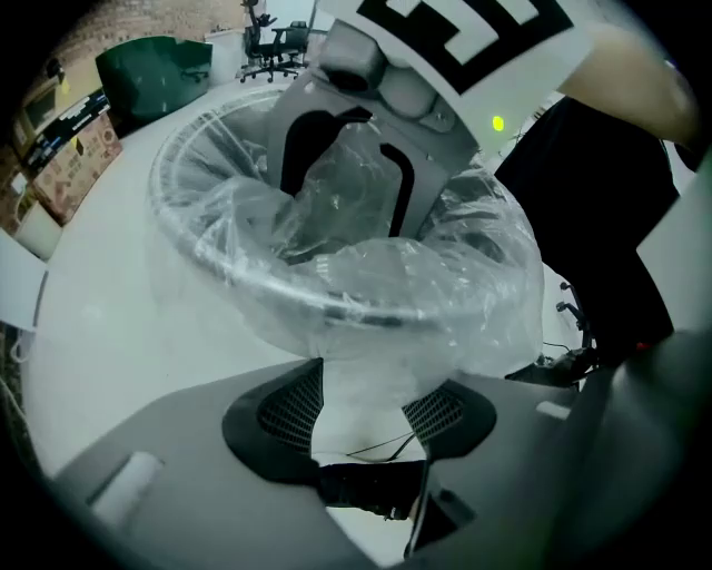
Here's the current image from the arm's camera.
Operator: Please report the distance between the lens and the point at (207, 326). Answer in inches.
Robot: 9.7 inches
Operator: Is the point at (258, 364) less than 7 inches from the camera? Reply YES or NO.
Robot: NO
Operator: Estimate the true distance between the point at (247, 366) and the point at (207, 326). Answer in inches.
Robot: 4.3 inches
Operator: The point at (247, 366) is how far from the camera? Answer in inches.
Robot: 9.6 inches
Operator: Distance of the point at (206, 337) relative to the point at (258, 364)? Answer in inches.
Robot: 4.5 inches
